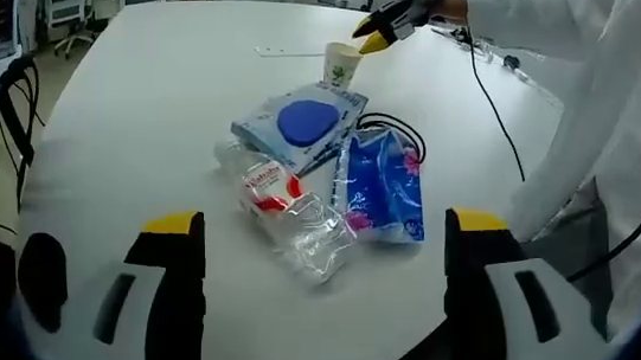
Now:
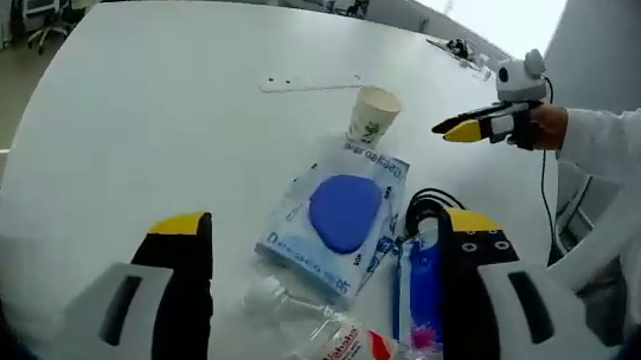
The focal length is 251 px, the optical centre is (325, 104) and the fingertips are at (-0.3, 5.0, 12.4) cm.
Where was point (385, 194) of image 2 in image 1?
[343, 116]
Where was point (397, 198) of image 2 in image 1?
[352, 118]
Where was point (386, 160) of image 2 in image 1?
[348, 94]
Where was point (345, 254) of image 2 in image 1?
[298, 146]
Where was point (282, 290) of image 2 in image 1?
[237, 143]
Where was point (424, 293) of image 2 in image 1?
[362, 179]
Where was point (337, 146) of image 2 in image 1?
[309, 85]
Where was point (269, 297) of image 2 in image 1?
[226, 145]
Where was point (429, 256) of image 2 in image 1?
[369, 154]
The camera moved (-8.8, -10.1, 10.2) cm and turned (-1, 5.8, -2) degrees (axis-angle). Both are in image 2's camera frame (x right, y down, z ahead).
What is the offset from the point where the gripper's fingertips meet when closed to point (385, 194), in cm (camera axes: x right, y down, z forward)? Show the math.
Match in image 1: (343, 116)
Lens distortion: too large to triangulate
Estimated depth ≈ 29.4 cm
Right of the camera ≈ 7.5 cm
Down from the camera ≈ 11.4 cm
Offset = (right, down, depth) − fingertips = (7.5, 11.4, 29.4) − (-0.3, 5.0, 12.4) = (7.8, 6.4, 17.0) cm
Between the fingers? no
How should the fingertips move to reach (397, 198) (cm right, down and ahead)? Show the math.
Match in image 1: (352, 118)
Lens distortion: too large to triangulate
Estimated depth ≈ 28.8 cm
Right of the camera ≈ 8.9 cm
Down from the camera ≈ 11.8 cm
Offset = (right, down, depth) − fingertips = (8.9, 11.8, 28.8) − (-0.3, 5.0, 12.4) = (9.2, 6.8, 16.4) cm
Between the fingers? no
